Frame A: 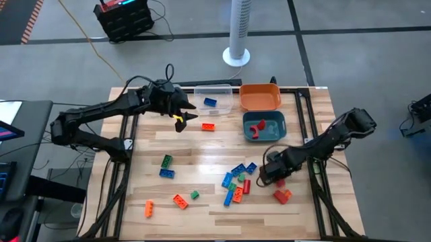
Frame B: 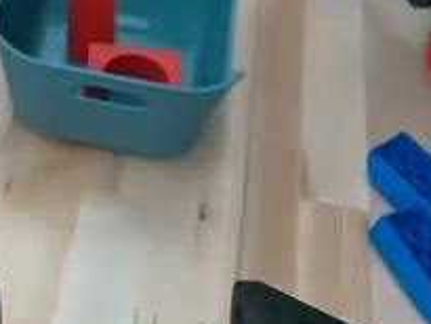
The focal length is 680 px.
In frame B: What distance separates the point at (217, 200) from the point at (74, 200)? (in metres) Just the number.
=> 0.088
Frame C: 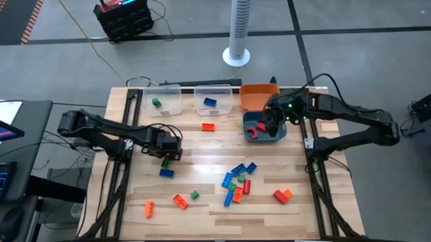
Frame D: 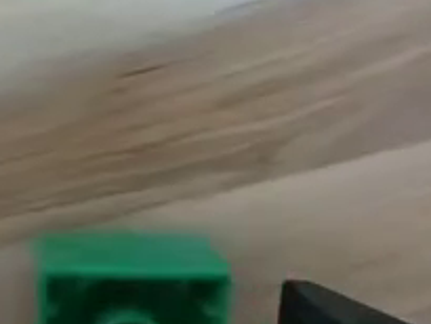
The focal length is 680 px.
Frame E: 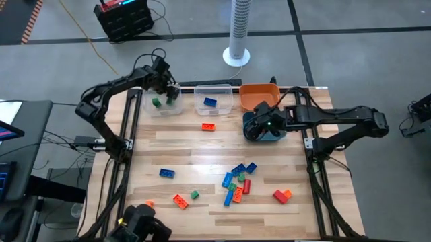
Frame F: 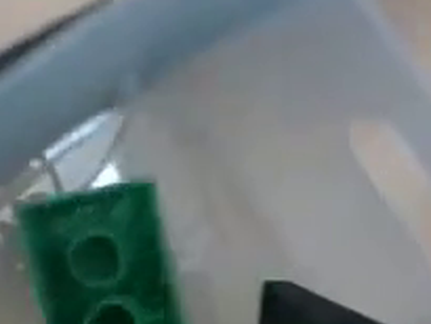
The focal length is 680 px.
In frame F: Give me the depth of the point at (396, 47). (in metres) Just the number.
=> 0.207
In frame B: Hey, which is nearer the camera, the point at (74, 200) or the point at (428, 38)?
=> point at (74, 200)
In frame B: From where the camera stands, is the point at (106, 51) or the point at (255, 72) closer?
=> point at (106, 51)
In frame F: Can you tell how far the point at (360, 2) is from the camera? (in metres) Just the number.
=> 0.203
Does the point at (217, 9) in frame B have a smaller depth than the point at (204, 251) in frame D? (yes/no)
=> no
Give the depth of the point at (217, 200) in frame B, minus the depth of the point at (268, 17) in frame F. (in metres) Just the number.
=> 0.229
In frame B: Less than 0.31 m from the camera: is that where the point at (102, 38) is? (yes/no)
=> no
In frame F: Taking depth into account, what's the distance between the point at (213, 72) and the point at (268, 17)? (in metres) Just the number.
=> 0.021
